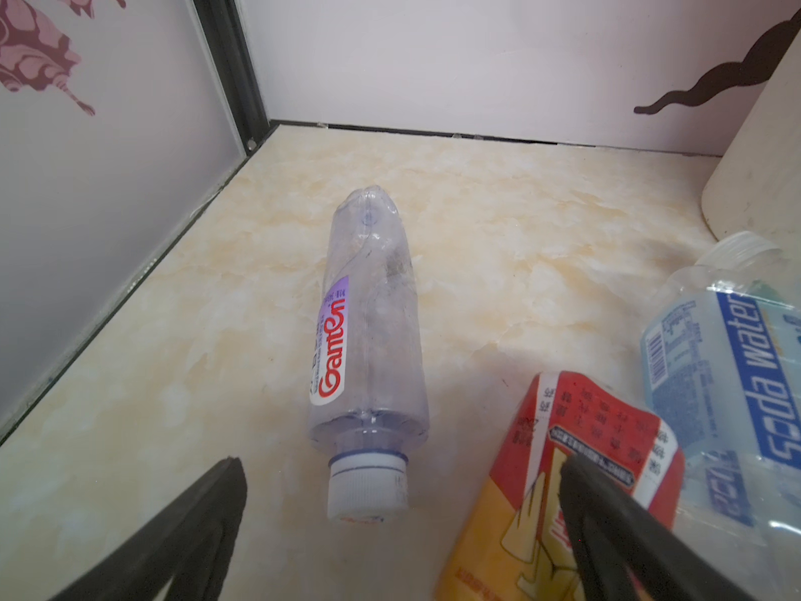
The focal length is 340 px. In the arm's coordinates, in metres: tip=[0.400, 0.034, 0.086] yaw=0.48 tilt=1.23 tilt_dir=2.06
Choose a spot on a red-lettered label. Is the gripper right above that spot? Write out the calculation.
Red-lettered label: pixel (332, 346)
Spot straight below the gripper: (398, 519)
Offset right in the picture ≈ -0.029 m
Offset up in the picture ≈ 0.060 m
Picture right, in the arm's axes = (cos(yaw), sin(yaw)) = (cos(0.48), sin(0.48)) = (0.887, 0.462)
Picture up, in the arm's axes = (-sin(yaw), cos(yaw)) = (-0.462, 0.887)
Move = offset right * picture right + offset up * picture up = -0.029 * (0.887, 0.462) + 0.060 * (-0.462, 0.887) = (-0.053, 0.040) m
New position = tip + move = (0.400, 0.034) + (-0.053, 0.040) = (0.347, 0.074) m
Distance to move = sqrt((-0.053)^2 + 0.040^2) = 0.066 m
Lined up (within 0.02 m)? 0.066 >= 0.02, so no
